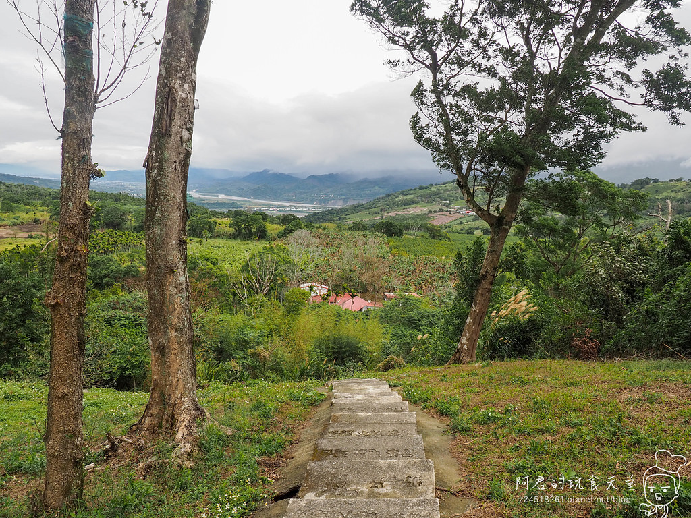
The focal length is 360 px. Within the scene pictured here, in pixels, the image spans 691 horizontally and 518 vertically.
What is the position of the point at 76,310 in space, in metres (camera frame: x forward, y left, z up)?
(2.94, 2.18, -0.42)

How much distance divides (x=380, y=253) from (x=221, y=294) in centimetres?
2829

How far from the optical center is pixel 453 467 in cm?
349

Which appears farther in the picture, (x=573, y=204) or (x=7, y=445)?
(x=573, y=204)

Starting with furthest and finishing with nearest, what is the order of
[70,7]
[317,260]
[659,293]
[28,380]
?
[317,260]
[28,380]
[659,293]
[70,7]

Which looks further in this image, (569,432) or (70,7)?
(569,432)

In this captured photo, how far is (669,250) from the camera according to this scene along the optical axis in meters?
8.34

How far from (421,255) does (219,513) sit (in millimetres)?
62154

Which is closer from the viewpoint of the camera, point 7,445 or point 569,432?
point 569,432

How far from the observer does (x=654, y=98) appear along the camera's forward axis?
27.3 feet

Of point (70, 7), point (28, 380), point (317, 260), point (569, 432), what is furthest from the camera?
point (317, 260)

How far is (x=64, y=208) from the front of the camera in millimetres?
2900

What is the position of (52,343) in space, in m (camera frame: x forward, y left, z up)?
(2.92, 2.35, -0.68)

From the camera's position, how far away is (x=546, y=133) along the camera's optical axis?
807 centimetres

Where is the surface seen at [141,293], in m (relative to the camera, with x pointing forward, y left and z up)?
(18.25, 10.27, -1.75)

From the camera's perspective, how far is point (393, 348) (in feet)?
47.6

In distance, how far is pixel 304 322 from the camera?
13828 millimetres

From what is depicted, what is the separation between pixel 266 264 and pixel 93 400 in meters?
25.9

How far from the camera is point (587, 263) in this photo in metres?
9.55

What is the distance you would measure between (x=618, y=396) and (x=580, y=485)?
2458 mm

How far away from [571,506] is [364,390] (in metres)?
4.07

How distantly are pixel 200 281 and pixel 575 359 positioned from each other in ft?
66.4

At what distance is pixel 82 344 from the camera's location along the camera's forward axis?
3055 millimetres
